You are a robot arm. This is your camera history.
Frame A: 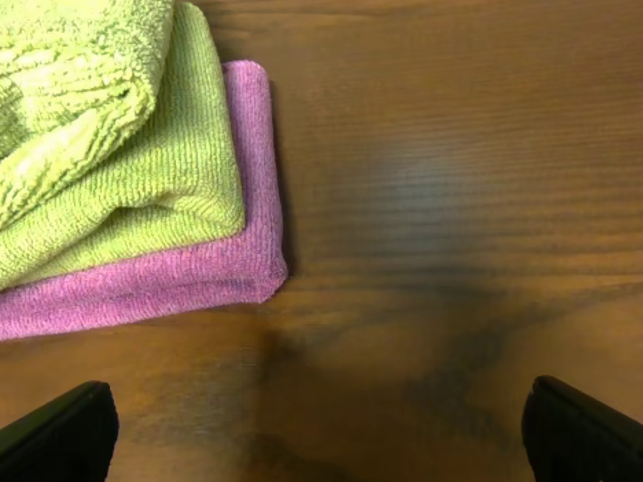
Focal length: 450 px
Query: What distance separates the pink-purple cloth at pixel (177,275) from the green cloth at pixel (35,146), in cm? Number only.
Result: 6.4
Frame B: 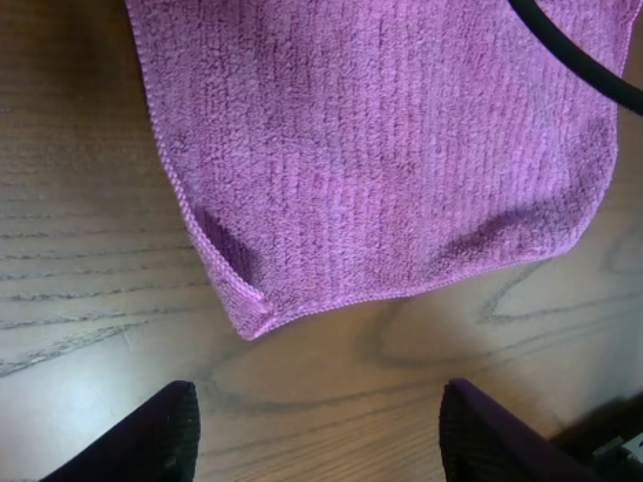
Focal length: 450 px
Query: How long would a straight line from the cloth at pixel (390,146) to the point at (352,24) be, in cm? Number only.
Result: 5.6
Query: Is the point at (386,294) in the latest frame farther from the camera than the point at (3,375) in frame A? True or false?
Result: True.
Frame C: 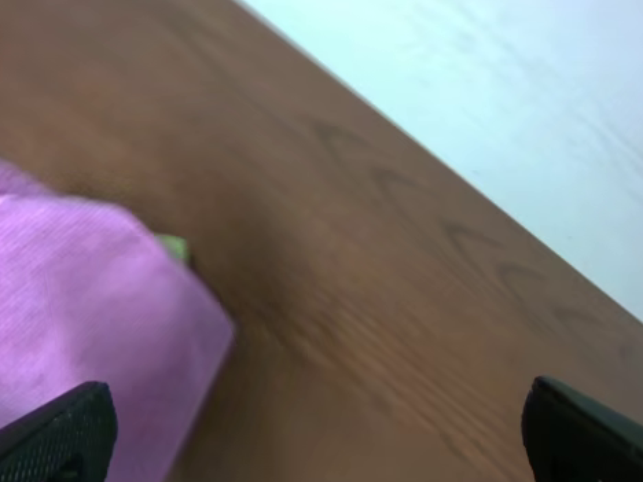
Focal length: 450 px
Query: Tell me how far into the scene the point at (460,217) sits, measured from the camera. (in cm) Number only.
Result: 57.1
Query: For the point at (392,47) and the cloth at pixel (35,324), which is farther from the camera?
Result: point at (392,47)
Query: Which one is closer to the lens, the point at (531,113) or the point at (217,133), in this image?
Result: point at (217,133)
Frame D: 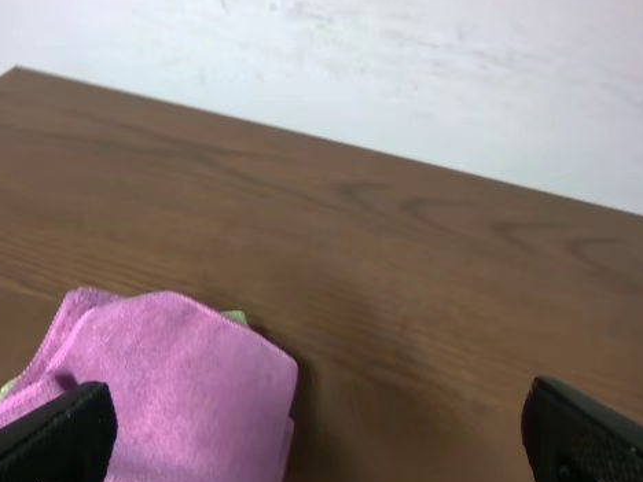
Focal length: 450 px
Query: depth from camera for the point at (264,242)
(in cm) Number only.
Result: 48.0
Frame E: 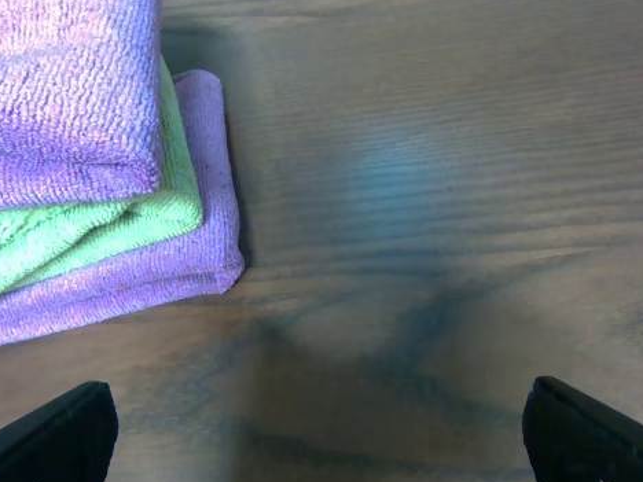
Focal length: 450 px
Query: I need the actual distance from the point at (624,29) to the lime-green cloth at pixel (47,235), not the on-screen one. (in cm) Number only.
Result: 30.9
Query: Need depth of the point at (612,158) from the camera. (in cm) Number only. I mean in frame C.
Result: 56.4
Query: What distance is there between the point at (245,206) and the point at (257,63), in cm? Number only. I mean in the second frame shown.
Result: 5.7
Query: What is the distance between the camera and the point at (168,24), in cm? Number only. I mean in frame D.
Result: 59.1
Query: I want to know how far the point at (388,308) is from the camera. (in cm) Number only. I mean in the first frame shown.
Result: 18.2
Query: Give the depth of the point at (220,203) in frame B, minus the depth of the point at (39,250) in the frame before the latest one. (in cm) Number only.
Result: -24.7
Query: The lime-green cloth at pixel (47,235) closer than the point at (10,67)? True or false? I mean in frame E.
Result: False.
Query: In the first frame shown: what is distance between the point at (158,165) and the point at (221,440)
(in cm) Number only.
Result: 10.2
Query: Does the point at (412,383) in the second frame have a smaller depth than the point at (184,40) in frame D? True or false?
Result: True.
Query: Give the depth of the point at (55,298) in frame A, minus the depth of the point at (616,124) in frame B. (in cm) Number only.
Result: -11.8
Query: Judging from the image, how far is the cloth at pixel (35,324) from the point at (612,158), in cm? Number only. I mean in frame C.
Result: 63.2
